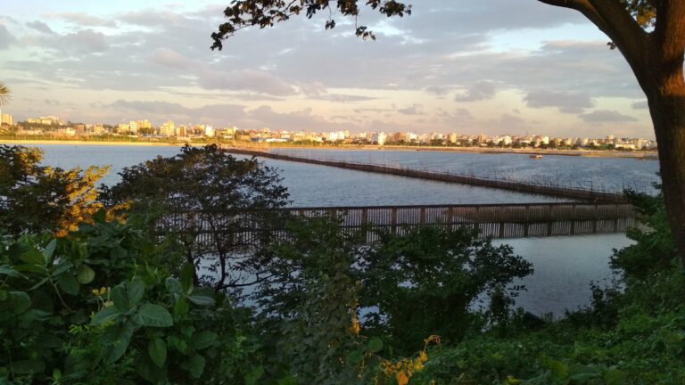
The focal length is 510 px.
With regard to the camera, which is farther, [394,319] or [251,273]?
[251,273]

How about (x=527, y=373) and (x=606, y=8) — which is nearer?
(x=527, y=373)

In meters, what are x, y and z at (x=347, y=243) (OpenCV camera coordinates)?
(0.08, 0.84, 8.37)

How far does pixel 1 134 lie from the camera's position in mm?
22656

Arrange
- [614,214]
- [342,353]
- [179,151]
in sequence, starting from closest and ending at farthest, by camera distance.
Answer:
[342,353] < [179,151] < [614,214]

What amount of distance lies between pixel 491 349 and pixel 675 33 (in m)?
2.95

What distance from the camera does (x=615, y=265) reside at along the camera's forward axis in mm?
10000

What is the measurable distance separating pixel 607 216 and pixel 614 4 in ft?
64.7

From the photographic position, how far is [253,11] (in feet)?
21.9

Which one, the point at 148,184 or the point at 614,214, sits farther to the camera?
the point at 614,214

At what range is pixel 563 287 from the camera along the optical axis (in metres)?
12.3

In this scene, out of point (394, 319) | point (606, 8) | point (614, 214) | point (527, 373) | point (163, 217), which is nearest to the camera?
point (527, 373)

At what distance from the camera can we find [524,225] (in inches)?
782

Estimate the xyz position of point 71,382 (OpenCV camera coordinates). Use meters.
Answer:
(-0.65, 0.46, 1.24)

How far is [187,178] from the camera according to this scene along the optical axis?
1145 centimetres

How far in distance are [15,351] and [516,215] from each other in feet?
65.5

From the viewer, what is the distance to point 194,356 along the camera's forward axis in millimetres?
1238

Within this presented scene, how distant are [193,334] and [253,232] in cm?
1023

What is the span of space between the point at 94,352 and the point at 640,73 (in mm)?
4567

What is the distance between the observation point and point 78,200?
11.4m

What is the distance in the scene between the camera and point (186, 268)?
1323 mm

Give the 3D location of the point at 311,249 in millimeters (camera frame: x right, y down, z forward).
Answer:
(-502, 924, 8352)

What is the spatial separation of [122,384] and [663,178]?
4526 mm
